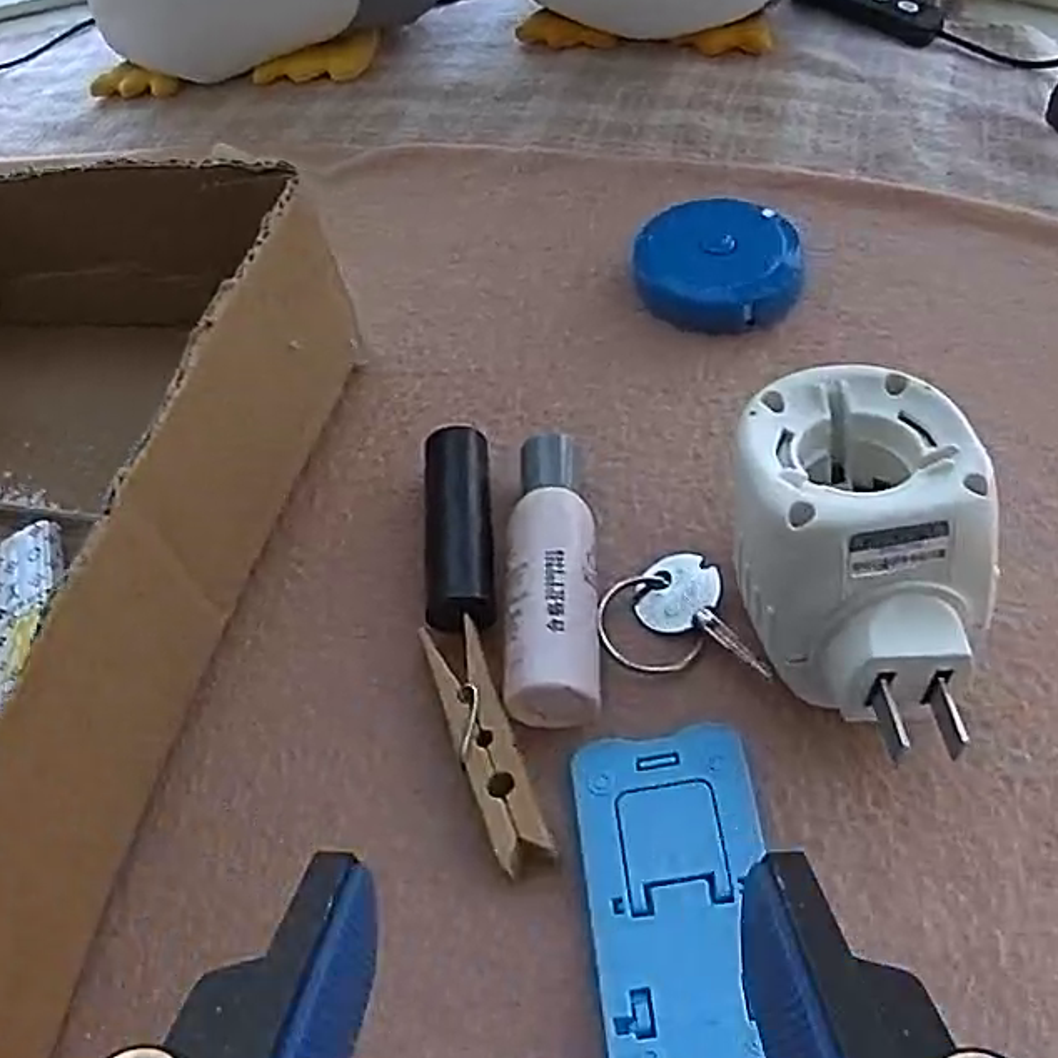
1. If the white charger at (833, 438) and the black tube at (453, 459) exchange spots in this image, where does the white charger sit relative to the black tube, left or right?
left
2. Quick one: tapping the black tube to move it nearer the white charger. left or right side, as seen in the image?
left
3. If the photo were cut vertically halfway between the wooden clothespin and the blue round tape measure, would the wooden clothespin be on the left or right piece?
left
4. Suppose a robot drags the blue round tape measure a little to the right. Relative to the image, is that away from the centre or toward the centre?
away from the centre
